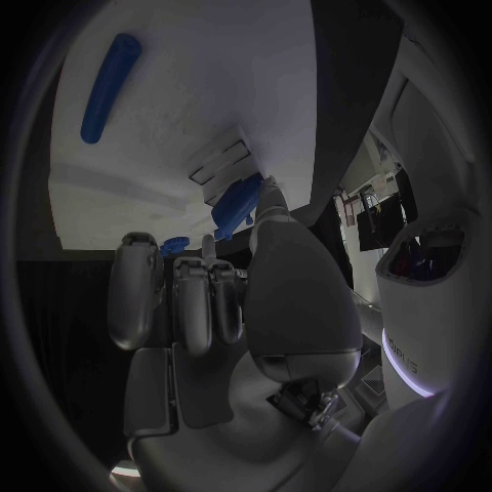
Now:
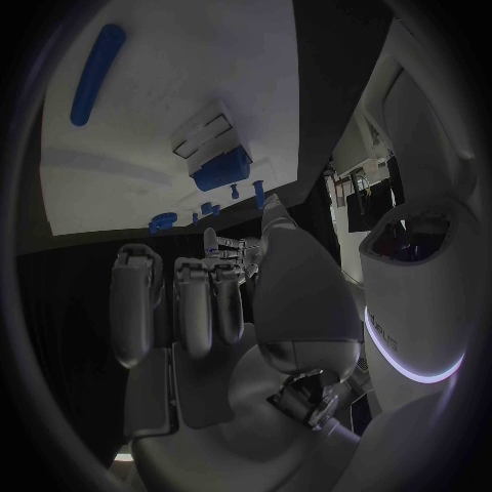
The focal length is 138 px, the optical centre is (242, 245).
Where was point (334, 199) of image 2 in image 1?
[344, 218]
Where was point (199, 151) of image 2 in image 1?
[215, 177]
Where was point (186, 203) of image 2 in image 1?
[199, 228]
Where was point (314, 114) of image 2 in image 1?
[329, 137]
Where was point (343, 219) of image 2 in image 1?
[354, 238]
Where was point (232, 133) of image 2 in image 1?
[250, 160]
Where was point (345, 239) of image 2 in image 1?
[357, 258]
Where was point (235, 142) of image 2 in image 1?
[252, 169]
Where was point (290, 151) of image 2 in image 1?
[304, 175]
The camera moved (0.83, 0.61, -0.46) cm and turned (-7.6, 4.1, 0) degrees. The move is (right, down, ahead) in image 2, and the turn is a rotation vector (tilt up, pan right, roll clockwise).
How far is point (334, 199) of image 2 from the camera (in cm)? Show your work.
In image 1: (344, 218)
Lens distortion: too large to triangulate
Estimated depth ≈ 227.4 cm
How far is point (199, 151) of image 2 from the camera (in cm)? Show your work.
In image 1: (215, 177)
Lens distortion: too large to triangulate
Estimated depth ≈ 11.9 cm
